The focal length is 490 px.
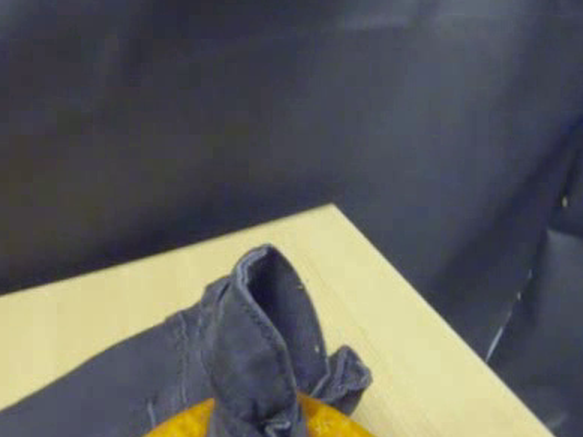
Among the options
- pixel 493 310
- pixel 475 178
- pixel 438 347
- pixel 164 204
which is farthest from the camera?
pixel 493 310

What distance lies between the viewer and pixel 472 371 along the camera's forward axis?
0.259 m

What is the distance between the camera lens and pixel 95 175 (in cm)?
38.7

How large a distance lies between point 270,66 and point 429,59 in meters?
0.157

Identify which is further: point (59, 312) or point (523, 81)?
point (523, 81)

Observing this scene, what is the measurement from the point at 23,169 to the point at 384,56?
1.099 feet

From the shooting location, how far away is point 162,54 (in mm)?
346

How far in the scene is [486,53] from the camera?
0.435 m

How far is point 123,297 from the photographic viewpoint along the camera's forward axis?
1.166 feet

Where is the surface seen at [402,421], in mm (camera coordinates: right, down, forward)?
(62, 124, 235)

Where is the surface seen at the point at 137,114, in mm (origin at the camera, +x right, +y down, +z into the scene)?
(-125, -96, 369)

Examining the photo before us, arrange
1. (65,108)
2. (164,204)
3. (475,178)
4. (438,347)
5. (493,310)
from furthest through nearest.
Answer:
(493,310), (475,178), (164,204), (65,108), (438,347)

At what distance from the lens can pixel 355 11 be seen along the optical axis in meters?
0.367

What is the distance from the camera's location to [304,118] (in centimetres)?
42.0

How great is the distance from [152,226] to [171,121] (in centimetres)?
11.5

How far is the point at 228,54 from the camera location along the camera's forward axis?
0.361 metres

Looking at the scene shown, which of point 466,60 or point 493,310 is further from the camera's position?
point 493,310

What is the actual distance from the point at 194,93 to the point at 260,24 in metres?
0.083

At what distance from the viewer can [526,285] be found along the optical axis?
28.29 inches

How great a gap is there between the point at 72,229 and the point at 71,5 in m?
0.224

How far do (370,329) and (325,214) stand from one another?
0.542ft

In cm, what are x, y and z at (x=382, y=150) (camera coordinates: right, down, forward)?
(9.2, -7.7, 47.1)

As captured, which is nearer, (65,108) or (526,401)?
(65,108)
